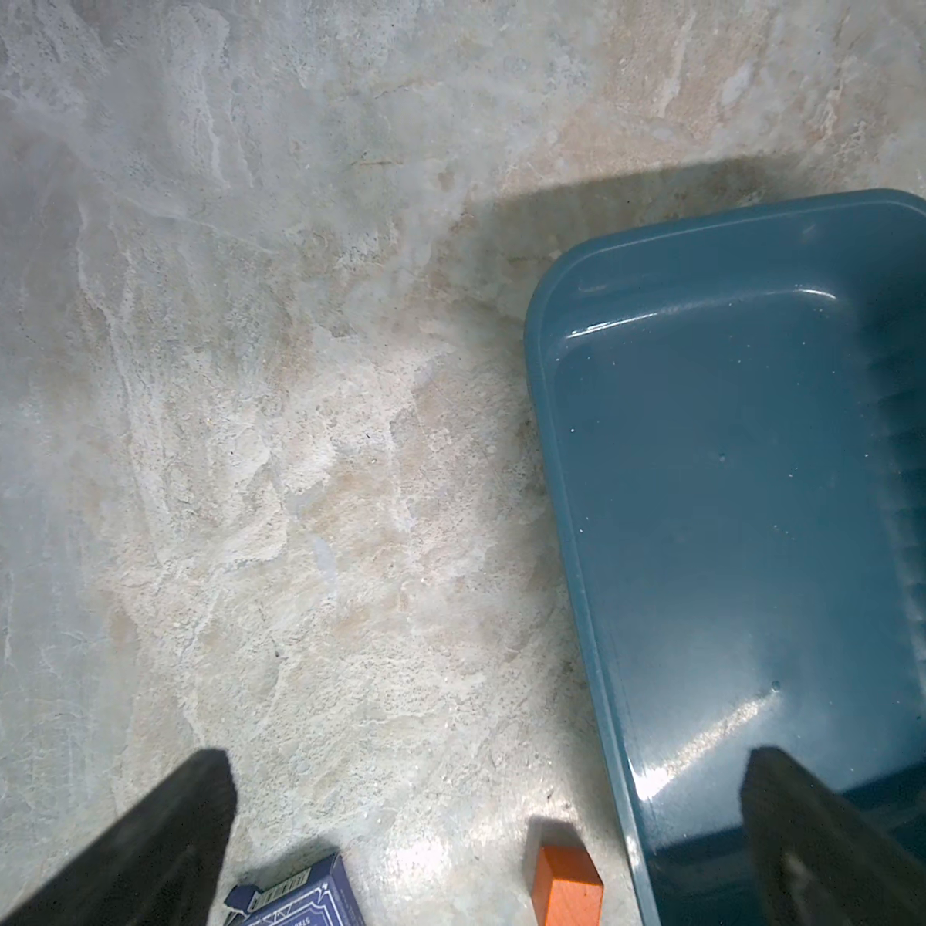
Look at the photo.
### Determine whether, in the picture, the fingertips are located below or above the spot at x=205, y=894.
above

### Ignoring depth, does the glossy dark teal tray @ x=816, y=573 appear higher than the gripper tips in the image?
yes

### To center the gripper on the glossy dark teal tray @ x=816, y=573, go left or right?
right

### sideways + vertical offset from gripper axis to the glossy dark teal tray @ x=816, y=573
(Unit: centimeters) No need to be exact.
20 centimeters right, 11 centimeters down

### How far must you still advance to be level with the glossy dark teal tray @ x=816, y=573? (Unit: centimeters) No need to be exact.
approximately 19 centimeters

